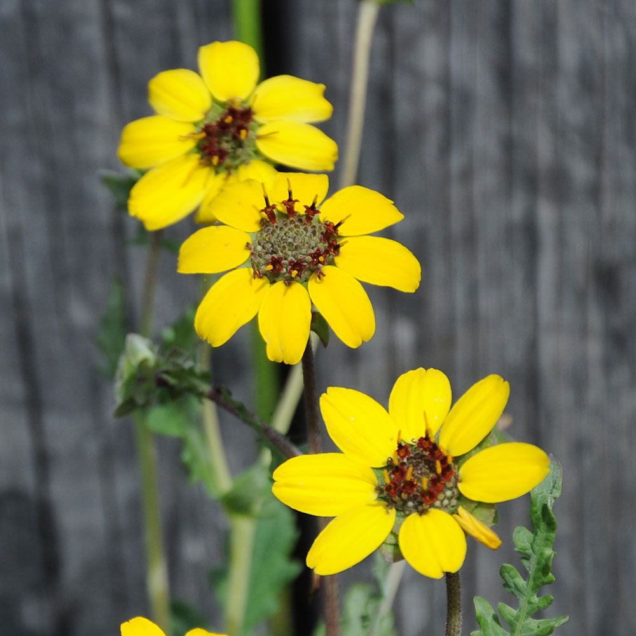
Query: What's the distance to the drooping petal at (324, 483) from the camera position? Roughly is fine.
Result: 166 millimeters
Query: Determine whether the point at (240, 544) or the flower head disc at (407, 474) is closer to the camera.
Result: the flower head disc at (407, 474)
Query: what depth is the brown stem at (252, 421) at
Roughly is fine.
Result: 179 millimeters
Query: What's the distance to the flower center at (292, 242) from the camera position? Roughly is fine.
Result: 185 millimeters
Query: The point at (405, 413): more than 100 millimeters from the lens or not? Return a boolean.
Result: true
